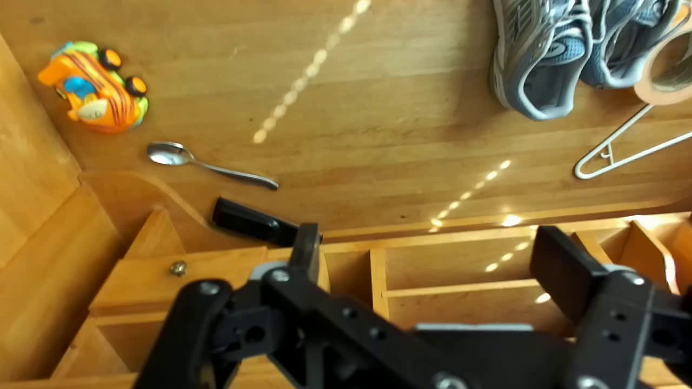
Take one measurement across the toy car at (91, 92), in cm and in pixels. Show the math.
Actual size: about 9.5 cm
Edges: (67, 114), (121, 66)
Size in pixels = sqrt((121 - 67)^2 + (114 - 66)^2) = 72 px
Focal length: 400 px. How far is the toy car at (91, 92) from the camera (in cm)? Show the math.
Depth = focal length * actual size / size in pixels = 400 * 9.5 / 72 = 52.8 cm
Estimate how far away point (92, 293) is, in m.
0.631
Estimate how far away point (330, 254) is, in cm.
54.1
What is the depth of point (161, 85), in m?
0.564
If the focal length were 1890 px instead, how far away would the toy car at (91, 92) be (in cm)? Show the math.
Depth = focal length * actual size / size in pixels = 1890 * 9.5 / 72 = 249.4 cm
